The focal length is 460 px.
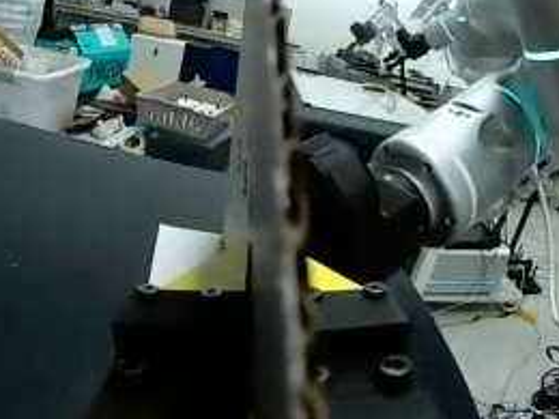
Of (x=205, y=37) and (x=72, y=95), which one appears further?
(x=205, y=37)

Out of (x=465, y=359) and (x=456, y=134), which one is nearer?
(x=456, y=134)

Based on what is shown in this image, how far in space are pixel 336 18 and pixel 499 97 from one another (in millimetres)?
4804

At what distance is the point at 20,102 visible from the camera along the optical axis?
41.92 inches

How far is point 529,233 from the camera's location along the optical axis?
3.072 metres

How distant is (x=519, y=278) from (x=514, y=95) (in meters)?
2.146

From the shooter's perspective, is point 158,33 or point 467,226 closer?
point 467,226

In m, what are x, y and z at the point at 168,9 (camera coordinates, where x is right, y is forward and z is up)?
(-1.171, 4.297, 2.050)

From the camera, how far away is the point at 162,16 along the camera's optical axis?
4229 millimetres

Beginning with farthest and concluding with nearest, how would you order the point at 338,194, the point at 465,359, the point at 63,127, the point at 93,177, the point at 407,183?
the point at 465,359, the point at 63,127, the point at 93,177, the point at 407,183, the point at 338,194

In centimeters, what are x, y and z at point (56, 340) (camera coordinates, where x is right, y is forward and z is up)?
(-16.1, 30.3, -10.8)

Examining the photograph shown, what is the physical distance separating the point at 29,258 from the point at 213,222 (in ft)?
0.771

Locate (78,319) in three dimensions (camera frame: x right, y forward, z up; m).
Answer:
(-0.156, 0.334, -0.096)

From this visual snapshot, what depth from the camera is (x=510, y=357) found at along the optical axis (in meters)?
1.599

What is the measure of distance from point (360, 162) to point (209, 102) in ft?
3.936

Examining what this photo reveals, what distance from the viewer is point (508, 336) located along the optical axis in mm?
1742

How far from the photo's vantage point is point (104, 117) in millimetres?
1421

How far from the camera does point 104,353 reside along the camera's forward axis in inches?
12.21

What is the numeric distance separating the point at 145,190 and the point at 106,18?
4.178 meters

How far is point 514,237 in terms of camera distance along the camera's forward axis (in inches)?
89.83

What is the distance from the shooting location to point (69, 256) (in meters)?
0.404

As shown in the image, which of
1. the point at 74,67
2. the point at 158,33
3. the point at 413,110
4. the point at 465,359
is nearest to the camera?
the point at 74,67

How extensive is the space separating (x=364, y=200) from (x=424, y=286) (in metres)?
1.475
